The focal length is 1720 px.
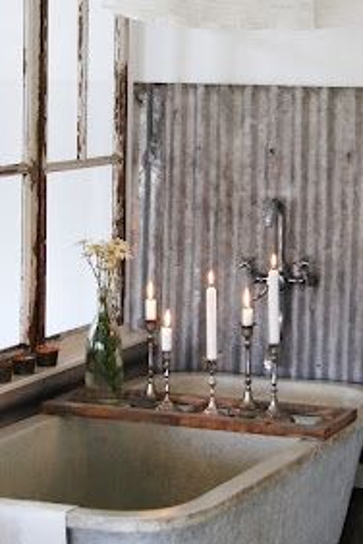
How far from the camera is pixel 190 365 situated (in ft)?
18.0

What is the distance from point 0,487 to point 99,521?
0.81 m

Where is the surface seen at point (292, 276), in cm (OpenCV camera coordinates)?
(34, 1, 530)

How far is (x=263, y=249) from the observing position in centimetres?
537

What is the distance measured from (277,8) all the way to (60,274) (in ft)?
3.89

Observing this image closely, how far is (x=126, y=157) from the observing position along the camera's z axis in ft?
18.0

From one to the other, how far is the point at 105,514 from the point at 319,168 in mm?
1881

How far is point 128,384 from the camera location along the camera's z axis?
5265 millimetres

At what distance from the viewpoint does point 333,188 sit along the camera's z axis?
17.3 ft

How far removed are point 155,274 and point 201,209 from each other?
26 cm

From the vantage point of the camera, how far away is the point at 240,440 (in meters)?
4.78

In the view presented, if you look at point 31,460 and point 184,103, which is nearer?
point 31,460

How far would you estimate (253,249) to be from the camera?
5.38 meters

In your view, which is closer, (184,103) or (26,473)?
(26,473)

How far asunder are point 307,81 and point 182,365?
3.22 feet

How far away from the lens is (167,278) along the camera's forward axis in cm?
548

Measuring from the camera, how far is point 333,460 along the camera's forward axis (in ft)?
15.5

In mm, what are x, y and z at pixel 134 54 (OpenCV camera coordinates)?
(-152, -699, 5505)

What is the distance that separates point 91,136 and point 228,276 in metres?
0.62

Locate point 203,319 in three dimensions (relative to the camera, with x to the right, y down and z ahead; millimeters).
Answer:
(70, 149, 5435)
